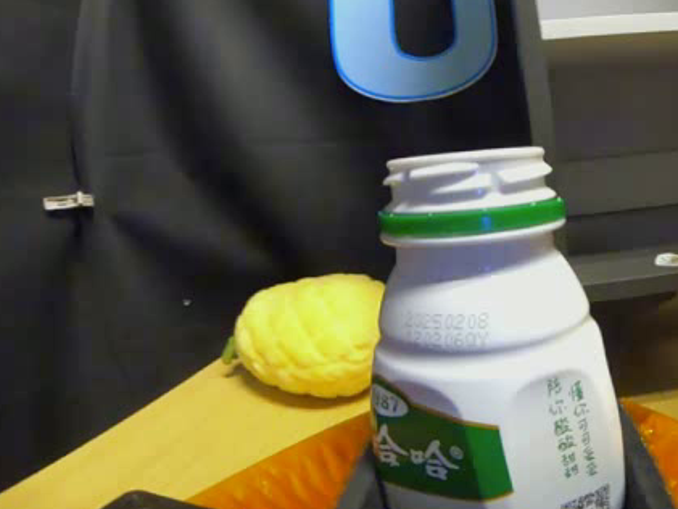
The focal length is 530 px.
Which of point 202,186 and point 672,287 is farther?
point 202,186

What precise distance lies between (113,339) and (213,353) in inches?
9.86

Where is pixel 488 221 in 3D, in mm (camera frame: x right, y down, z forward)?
(28, -7, 92)

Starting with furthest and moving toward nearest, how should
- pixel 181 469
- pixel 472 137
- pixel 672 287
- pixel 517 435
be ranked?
pixel 472 137, pixel 181 469, pixel 672 287, pixel 517 435

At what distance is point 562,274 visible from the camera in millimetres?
99

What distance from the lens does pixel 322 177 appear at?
868 millimetres

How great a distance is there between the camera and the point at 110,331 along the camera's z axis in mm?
1052

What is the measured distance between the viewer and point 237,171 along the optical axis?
896 mm

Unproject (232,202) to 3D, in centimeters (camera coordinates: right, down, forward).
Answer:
(-19.8, -10.0, 93.3)

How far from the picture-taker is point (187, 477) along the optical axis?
397 millimetres

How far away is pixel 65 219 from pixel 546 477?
105.4cm

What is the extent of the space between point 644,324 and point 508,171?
1.757 ft

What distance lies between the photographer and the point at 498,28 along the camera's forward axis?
72.7 cm

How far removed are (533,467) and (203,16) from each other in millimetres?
983

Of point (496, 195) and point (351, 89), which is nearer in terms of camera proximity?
point (496, 195)

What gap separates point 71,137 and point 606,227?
38.95 inches

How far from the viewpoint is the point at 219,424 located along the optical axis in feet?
1.613

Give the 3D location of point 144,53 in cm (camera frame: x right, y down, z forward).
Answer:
(-41.8, -41.7, 91.6)

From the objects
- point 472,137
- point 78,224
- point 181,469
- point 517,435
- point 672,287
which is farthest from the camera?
point 78,224

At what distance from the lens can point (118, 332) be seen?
1.050 metres

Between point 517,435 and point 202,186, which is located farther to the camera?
point 202,186

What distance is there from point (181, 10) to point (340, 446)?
3.173ft

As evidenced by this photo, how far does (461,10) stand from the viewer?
0.736 metres
